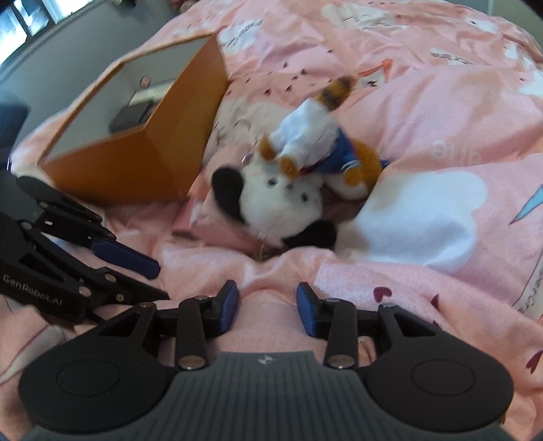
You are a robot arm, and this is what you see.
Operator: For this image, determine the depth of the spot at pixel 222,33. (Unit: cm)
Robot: Approximately 52.9 centimeters.
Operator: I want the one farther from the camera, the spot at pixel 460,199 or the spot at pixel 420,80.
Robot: I'd go with the spot at pixel 420,80.
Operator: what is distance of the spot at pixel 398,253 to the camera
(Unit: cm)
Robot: Approximately 15.8 centimeters.
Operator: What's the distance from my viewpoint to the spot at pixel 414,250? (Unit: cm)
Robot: It's about 14.7 centimeters away.
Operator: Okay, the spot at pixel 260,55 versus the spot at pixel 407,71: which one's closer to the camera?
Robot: The spot at pixel 407,71 is in front.
